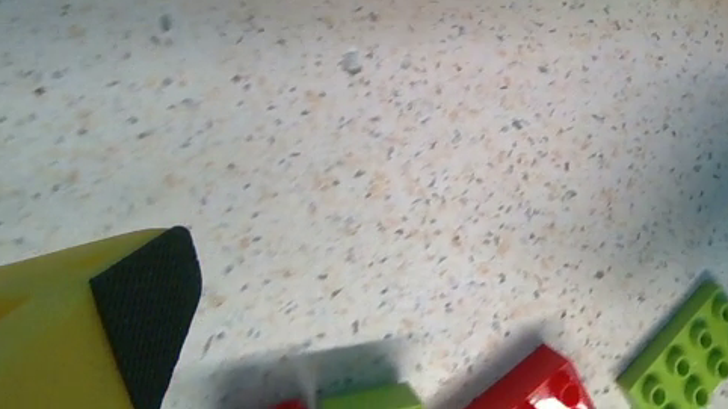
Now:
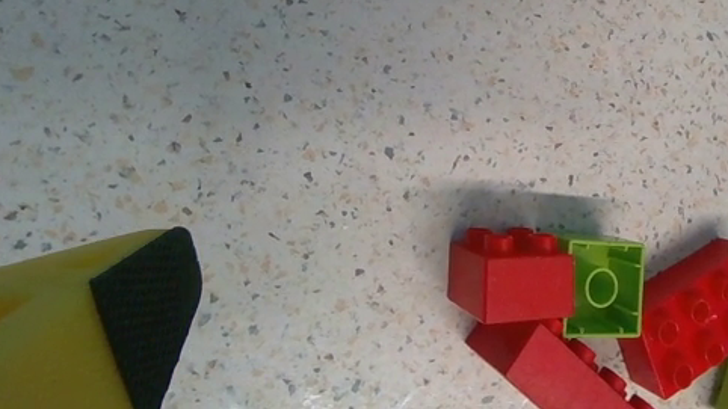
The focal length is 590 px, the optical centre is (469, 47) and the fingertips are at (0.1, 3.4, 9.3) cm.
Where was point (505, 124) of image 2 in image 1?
[266, 286]
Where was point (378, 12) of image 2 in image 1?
[87, 200]
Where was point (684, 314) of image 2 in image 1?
out of view
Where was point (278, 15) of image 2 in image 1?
out of view
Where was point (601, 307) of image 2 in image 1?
out of view
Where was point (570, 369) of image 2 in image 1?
out of view
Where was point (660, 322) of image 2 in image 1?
out of view
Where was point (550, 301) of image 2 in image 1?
out of view
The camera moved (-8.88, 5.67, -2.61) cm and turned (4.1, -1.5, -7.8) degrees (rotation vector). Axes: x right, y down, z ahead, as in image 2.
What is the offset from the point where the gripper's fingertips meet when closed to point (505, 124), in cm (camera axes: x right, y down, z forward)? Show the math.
Match in image 1: (266, 286)
Lens distortion: small
Without the rotation = (266, 286) rotated by (-4.1, 1.5, 7.8) degrees = (243, 304)
Parallax in x = 243 - 505 = -262 px
Pixels from centre = 243 - 469 = -226 px
Depth = (focal length * move right - pixels from centre * move ahead) / parallax = (590 * (-8.88) - (-226) * (-2.61)) / (-262) = (-5239.2 - 589.86) / (-262) = -5829.06 / (-262) = 22.2 cm
Right of the camera = (x - centre x) * depth / focal length = (505 - 469) * 22.2 / 590 = 1.4 cm
Down from the camera = (y - centre y) * depth / focal length = (124 - 47) * 22.2 / 590 = 2.9 cm
From the fingertips = (right, down, depth) - fingertips = (1.4, 2.9, 22.2) - (0.1, 3.4, 9.3) = (1.3, -0.5, 12.9) cm
Between the fingers? no
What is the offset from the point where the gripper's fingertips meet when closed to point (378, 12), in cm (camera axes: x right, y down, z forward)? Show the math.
Match in image 1: (87, 200)
Lens distortion: small
Without the rotation = (87, 200) rotated by (-4.1, 1.5, 7.8) degrees = (82, 190)
Parallax in x = 82 - 378 = -296 px
Pixels from centre = 82 - 469 = -387 px
Depth = (focal length * move right - pixels from centre * move ahead) / parallax = (590 * (-8.88) - (-387) * (-2.61)) / (-296) = (-5239.2 - 1010.07) / (-296) = -6249.27 / (-296) = 21.1 cm
Right of the camera = (x - centre x) * depth / focal length = (378 - 469) * 21.1 / 590 = -3.3 cm
Down from the camera = (y - centre y) * depth / focal length = (12 - 47) * 21.1 / 590 = -1.3 cm
From the fingertips = (right, down, depth) - fingertips = (-3.3, -1.3, 21.1) - (0.1, 3.4, 9.3) = (-3.4, -4.7, 11.8) cm
Between the fingers? no
